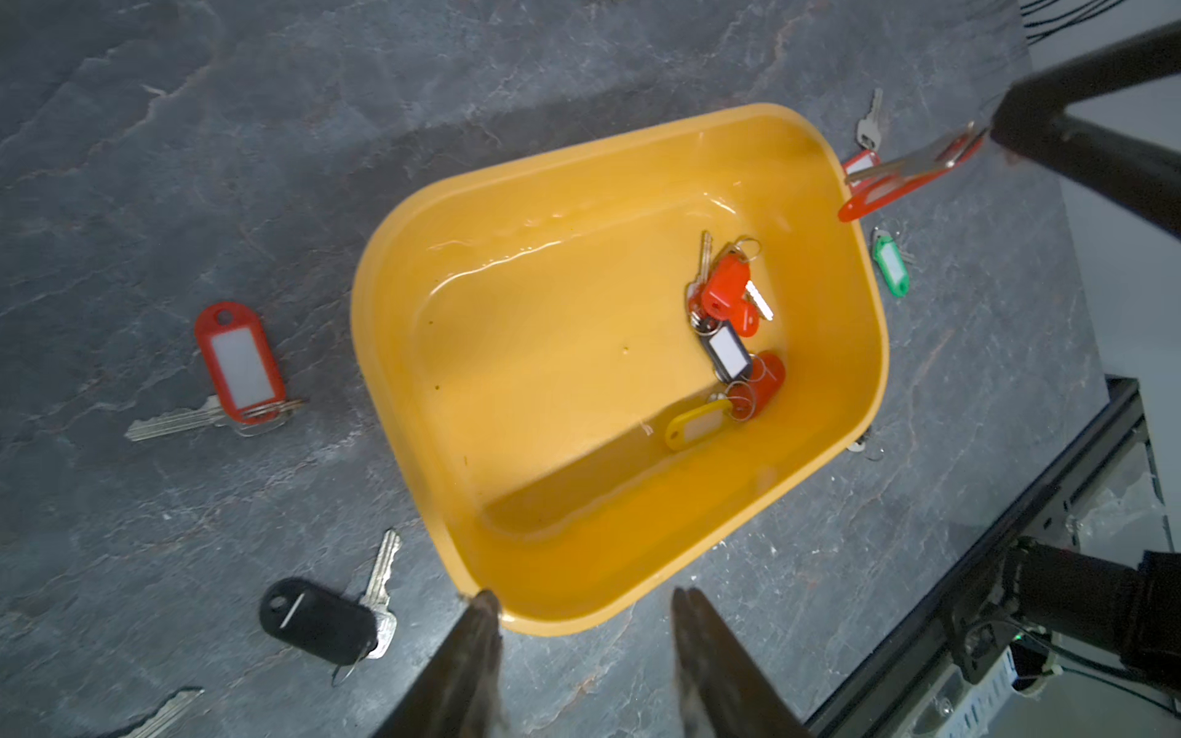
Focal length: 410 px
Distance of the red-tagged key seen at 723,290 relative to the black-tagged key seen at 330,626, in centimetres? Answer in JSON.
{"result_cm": 26}

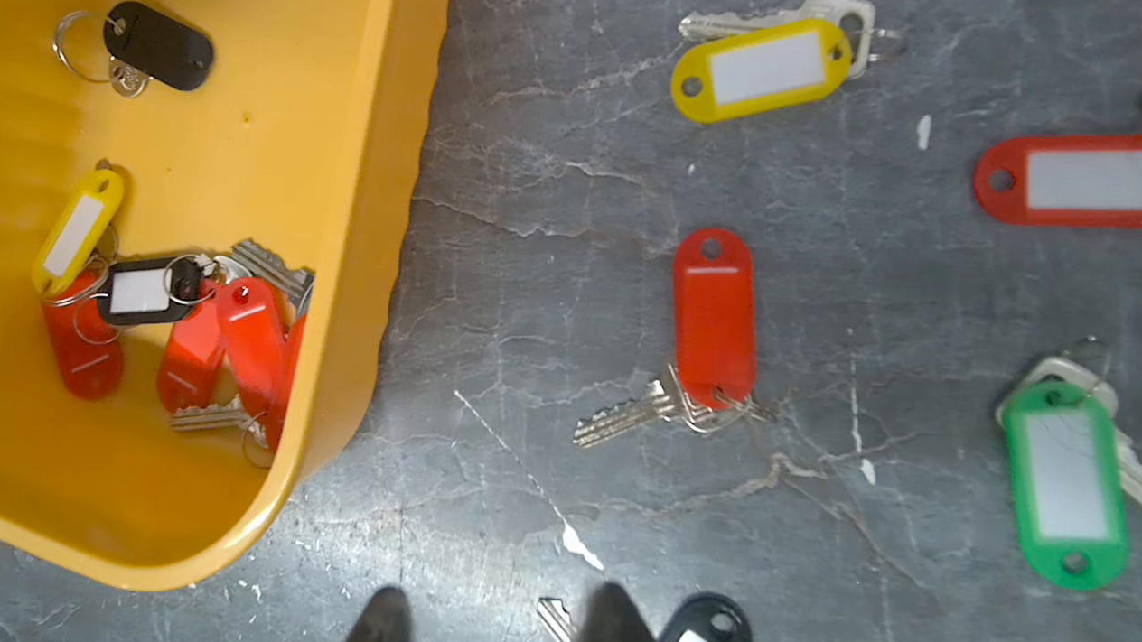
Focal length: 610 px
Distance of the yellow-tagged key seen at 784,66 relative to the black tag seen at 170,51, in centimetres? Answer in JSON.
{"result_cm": 21}

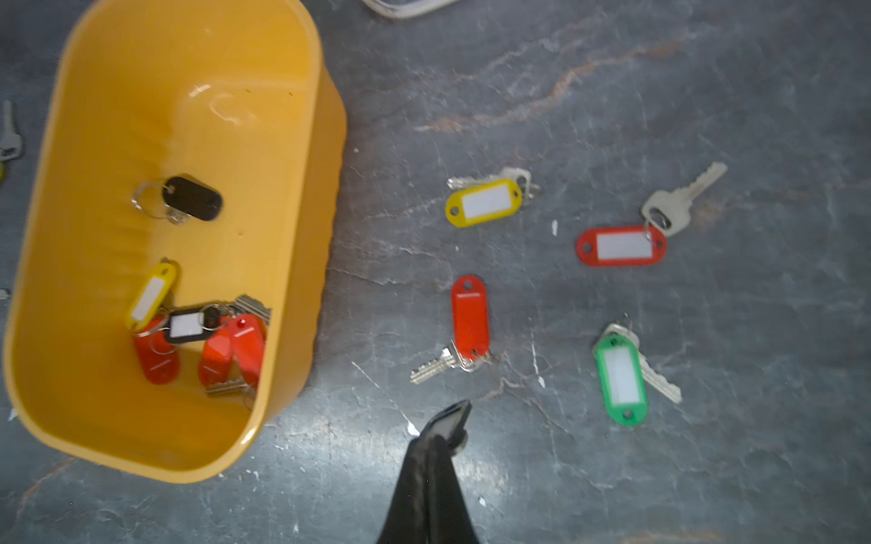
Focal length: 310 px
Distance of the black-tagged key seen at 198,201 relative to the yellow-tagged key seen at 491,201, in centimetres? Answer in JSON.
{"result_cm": 21}

